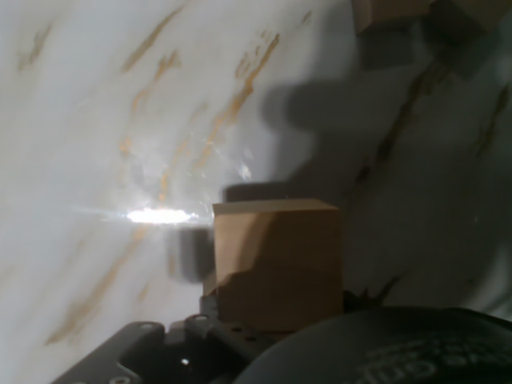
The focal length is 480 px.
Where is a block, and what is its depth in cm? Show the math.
Location: (274, 286)
Edges: (216, 266), (341, 266)
Apparent size = 341 - 216 = 125 px
True size ≈ 5.0 cm
Distance from the camera = focal length * true size / apparent size = 480 * 5.0 / 125 = 19.2 cm
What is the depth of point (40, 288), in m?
0.29
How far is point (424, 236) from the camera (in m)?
0.28
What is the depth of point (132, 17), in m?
0.28
